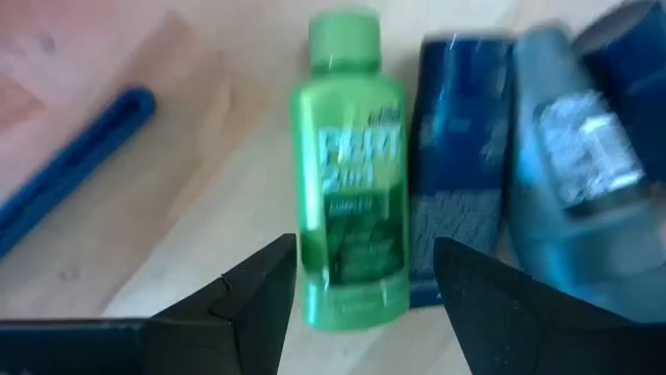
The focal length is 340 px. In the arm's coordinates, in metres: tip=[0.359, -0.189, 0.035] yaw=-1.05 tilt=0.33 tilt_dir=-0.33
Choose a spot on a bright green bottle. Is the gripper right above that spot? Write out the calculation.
Bright green bottle: at (349, 178)
Spot straight below the gripper: (367, 249)
Gap right in the picture: about -0.009 m
Gap up in the picture: about 0.023 m
Picture right, in the arm's axes = (cos(yaw), sin(yaw)) = (cos(-1.05), sin(-1.05)) = (0.498, -0.867)
Picture up, in the arm's axes = (-sin(yaw), cos(yaw)) = (0.867, 0.498)
Move = gap right * picture right + gap up * picture up = -0.009 * (0.498, -0.867) + 0.023 * (0.867, 0.498) = (0.015, 0.019) m
Target = tip + move = (0.359, -0.189) + (0.015, 0.019) = (0.374, -0.170) m
Distance to move = sqrt(0.015^2 + 0.019^2) = 0.024 m
Lined up (within 0.02 m)? 0.024 >= 0.02, so no
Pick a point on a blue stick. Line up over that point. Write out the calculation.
Blue stick: at (72, 166)
Spot straight below the gripper: (367, 249)
Gap right in the picture: about -0.089 m
Gap up in the picture: about 0.028 m
Picture right, in the arm's axes = (cos(yaw), sin(yaw)) = (cos(-1.05), sin(-1.05)) = (0.498, -0.867)
Picture up, in the arm's axes = (-sin(yaw), cos(yaw)) = (0.867, 0.498)
Move = gap right * picture right + gap up * picture up = -0.089 * (0.498, -0.867) + 0.028 * (0.867, 0.498) = (-0.020, 0.091) m
Target = tip + move = (0.359, -0.189) + (-0.020, 0.091) = (0.339, -0.098) m
Distance to move = sqrt((-0.020)^2 + 0.091^2) = 0.093 m
Already lined up (within 0.02 m)? 0.093 >= 0.02, so no
